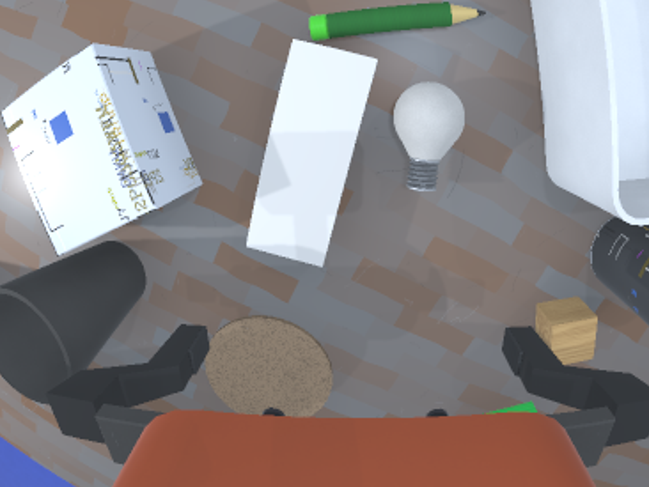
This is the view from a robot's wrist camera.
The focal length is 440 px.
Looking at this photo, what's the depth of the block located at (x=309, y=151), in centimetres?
22.8 centimetres.
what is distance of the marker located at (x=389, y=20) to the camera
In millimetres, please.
Its depth is about 214 millimetres.
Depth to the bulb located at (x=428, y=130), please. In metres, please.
Somewhere near 0.209 metres.
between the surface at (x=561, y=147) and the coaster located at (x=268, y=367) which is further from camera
I'd go with the coaster located at (x=268, y=367).
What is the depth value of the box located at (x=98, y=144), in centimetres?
19.9 centimetres.
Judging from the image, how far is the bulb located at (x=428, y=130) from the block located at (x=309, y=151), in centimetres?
Estimated: 6.2 centimetres.
